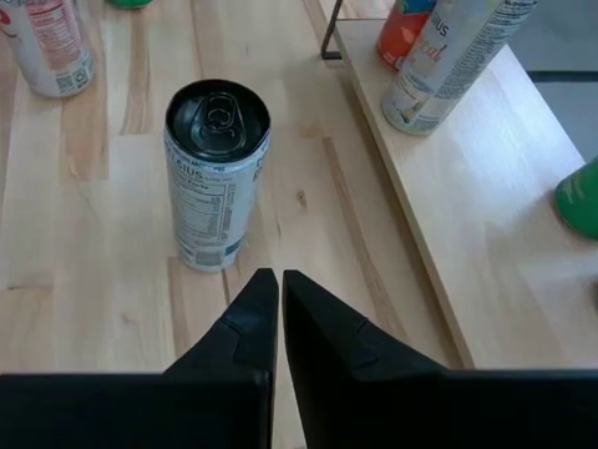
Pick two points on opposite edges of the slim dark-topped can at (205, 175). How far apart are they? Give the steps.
Physical size ≈ 5.0 cm
Edge pixels: (170, 175), (259, 175)
Size in the image = 259 - 170 = 89 px
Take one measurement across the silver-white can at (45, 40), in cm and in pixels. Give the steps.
Physical size ≈ 6.5 cm
Edge pixels: (15, 55), (82, 22)
Size in the image = sqrt((82 - 15)^2 + (55 - 22)^2) = 75 px
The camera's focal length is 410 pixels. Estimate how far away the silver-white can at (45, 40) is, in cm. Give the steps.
Distance from the camera = focal length * physical size / size in the image = 410 * 6.5 / 75 = 35.5 cm
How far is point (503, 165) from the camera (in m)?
0.37
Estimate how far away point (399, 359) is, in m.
0.06
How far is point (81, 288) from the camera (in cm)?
31.6
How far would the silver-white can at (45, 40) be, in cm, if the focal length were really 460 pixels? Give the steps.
Distance from the camera = focal length * physical size / size in the image = 460 * 6.5 / 75 = 39.9 cm
